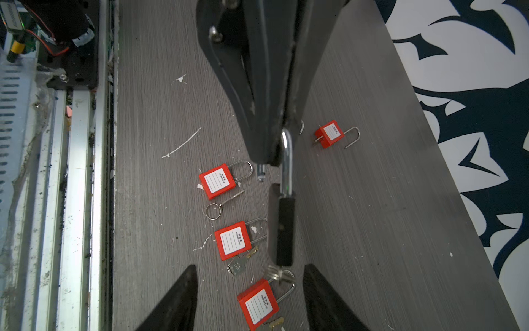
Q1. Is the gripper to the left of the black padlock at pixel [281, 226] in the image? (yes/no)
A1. yes

